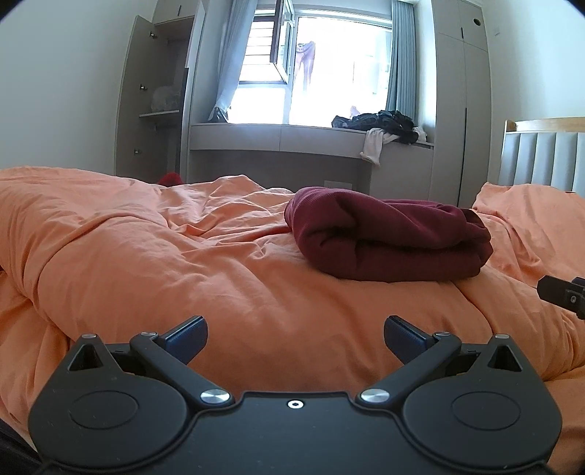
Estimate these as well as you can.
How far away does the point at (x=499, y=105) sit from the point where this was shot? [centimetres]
147.6 cm
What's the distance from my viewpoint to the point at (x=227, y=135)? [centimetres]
180.5 cm
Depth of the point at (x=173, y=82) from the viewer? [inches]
80.4 in
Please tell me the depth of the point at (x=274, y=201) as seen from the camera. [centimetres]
68.4 cm
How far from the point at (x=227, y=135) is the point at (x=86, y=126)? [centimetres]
104.2 cm
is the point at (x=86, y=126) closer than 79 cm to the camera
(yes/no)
no
